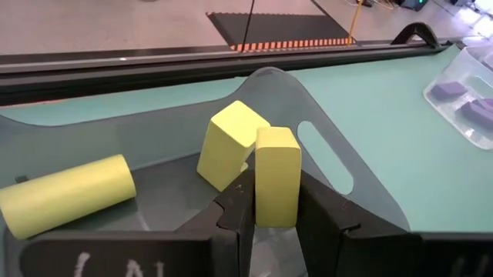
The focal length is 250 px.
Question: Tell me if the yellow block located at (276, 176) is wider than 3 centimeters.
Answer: nope

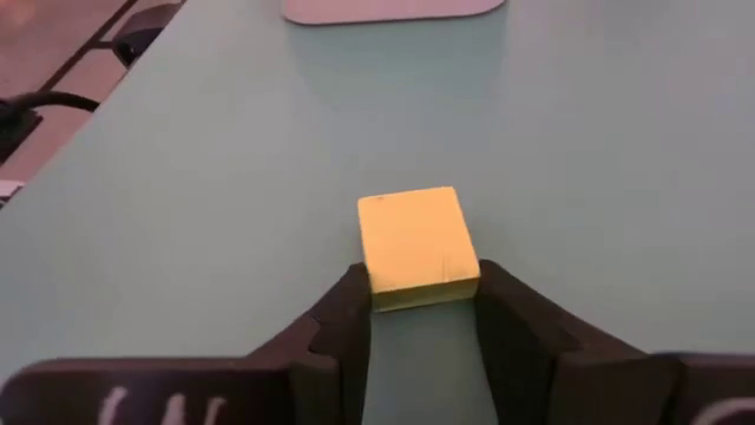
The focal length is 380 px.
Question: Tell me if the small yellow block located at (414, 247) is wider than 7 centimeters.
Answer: nope

